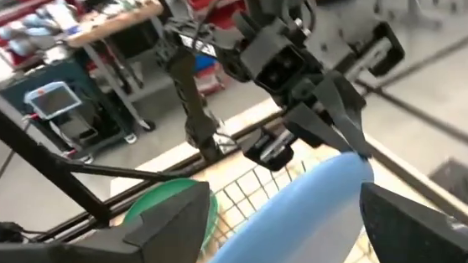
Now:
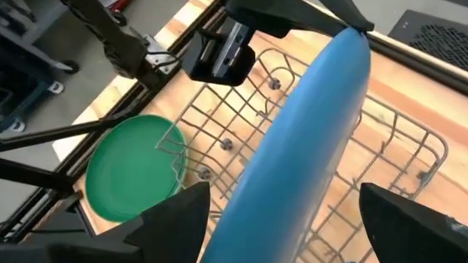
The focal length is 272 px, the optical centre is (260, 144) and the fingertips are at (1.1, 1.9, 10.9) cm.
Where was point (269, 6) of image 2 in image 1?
[309, 125]
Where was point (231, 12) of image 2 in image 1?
[285, 122]
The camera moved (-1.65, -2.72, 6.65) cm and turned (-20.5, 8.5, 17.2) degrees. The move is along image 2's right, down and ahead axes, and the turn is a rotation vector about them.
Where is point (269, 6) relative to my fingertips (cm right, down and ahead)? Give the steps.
Match in image 1: (309, 125)
Lens distortion: small
Corrected for the turn = (309, 125) rotated by (20.5, -8.5, -17.2) degrees = (247, 13)
Shift in x = 247 − 269 = -22 px
Pixels from centre = 247 − 260 = -13 px
Depth = (focal length × move right − pixels from centre × move ahead) ÷ shift = (272 × (-1.65) − (-13) × 6.65) ÷ (-22) = (-448.8 − (-86.45)) ÷ (-22) = -362.35 ÷ (-22) = 16.5 cm
Right of the camera = (x − centre x) × depth ÷ focal length = (269 − 260) × 16.5 ÷ 272 = 0.5 cm
Down from the camera = (y − centre y) × depth ÷ focal length = (6 − 144) × 16.5 ÷ 272 = -8.4 cm
Offset = (right, down, depth) − fingertips = (0.5, -8.4, 16.5) − (1.1, 1.9, 10.9) = (-0.6, -10.3, 5.6) cm
Would the fingertips close on that exact spot? no
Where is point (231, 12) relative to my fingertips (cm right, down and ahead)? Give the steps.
Match in image 1: (285, 122)
Lens distortion: small, but the parallax is too slight for a reliable depth
Depth by eye ≈ 18.6 cm
Right of the camera = (x − centre x) × depth ÷ focal length = (231 − 260) × 18.6 ÷ 272 = -2.0 cm
Down from the camera = (y − centre y) × depth ÷ focal length = (12 − 144) × 18.6 ÷ 272 = -9.0 cm
Offset = (right, down, depth) − fingertips = (-2.0, -9.0, 18.6) − (1.1, 1.9, 10.9) = (-3.1, -10.9, 7.7) cm
Would the fingertips close on that exact spot? no
